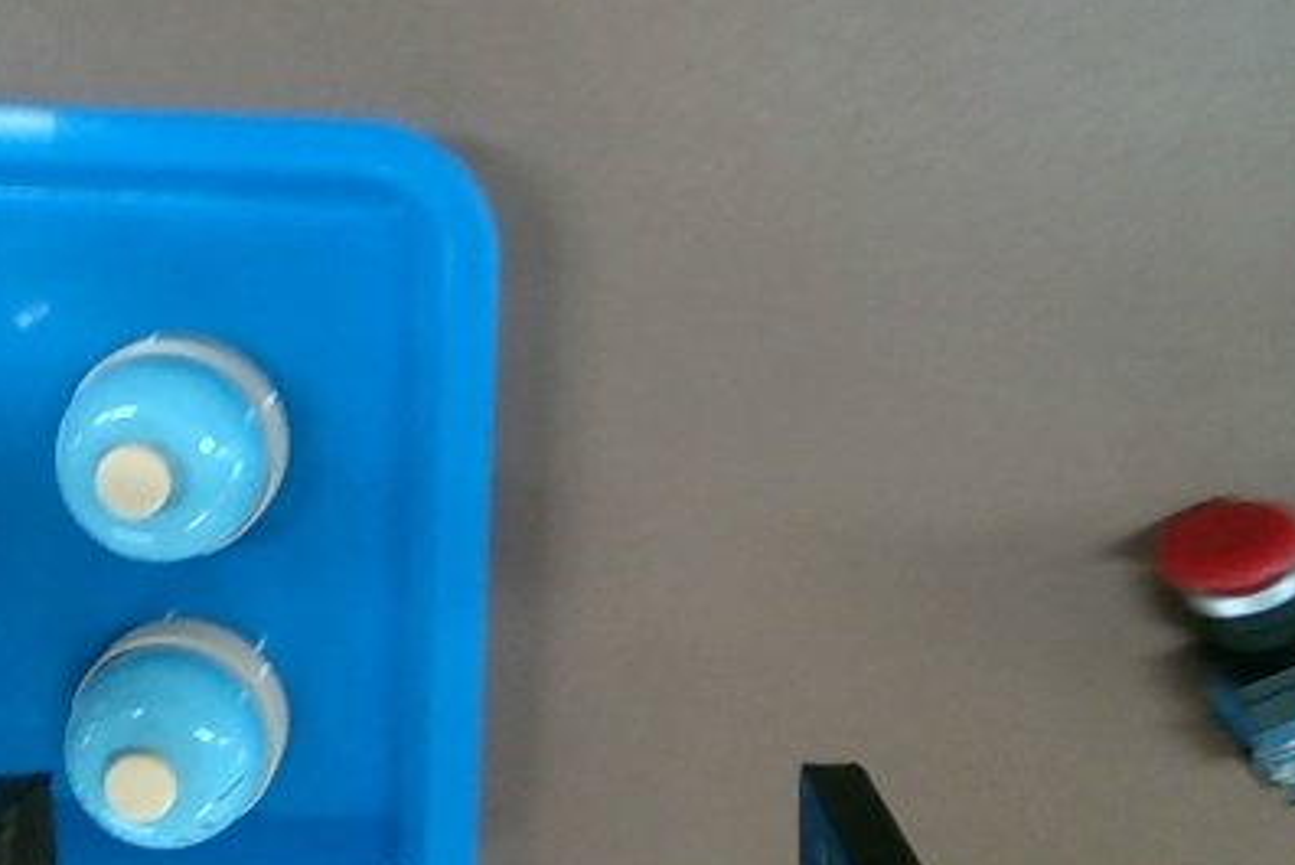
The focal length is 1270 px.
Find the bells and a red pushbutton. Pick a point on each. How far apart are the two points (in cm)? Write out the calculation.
Bells: at (171, 455), depth ≈ 33.6 cm
Red pushbutton: at (1260, 602), depth ≈ 33.4 cm
Offset across the image ≈ 29.3 cm
Depth offset = 33.6 - 33.4 = 0.2 cm
Straight-line distance = √(offset across the image² + depth offset²) = √(29.3² + 0.2²) = 29.3 cm
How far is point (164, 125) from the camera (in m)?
0.328
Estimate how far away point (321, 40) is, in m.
0.354
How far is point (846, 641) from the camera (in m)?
0.374
